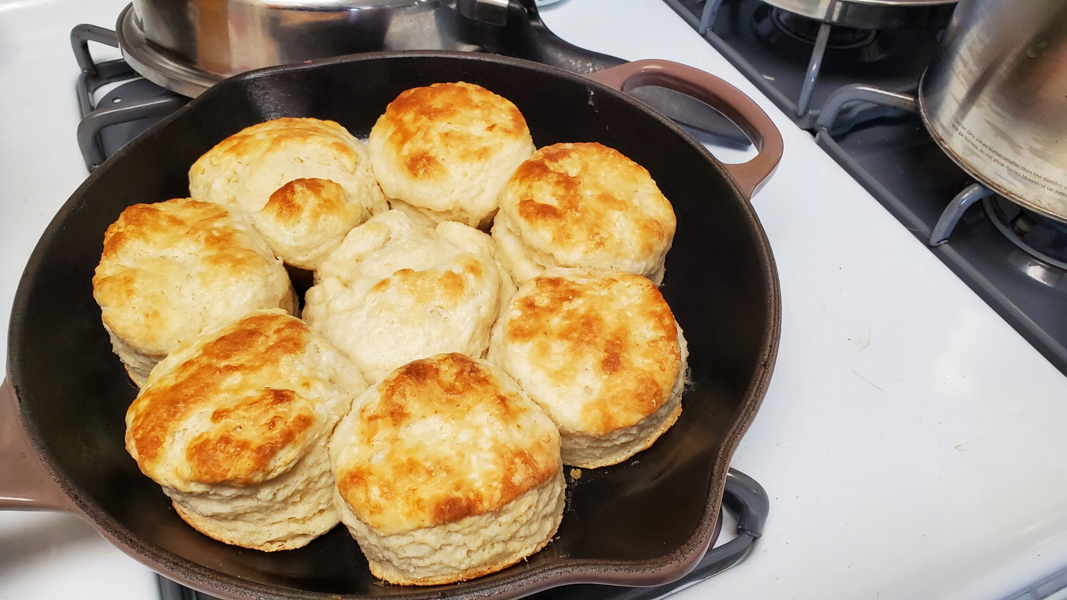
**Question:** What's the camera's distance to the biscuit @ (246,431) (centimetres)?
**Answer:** 23.2 cm

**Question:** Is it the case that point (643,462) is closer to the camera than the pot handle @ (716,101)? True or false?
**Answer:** true

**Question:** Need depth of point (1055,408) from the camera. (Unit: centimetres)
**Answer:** 31.8 cm

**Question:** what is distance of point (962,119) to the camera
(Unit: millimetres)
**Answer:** 362 mm

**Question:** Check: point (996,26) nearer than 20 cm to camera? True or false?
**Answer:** false

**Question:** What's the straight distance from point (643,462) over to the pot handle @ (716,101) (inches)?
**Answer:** 6.3 in

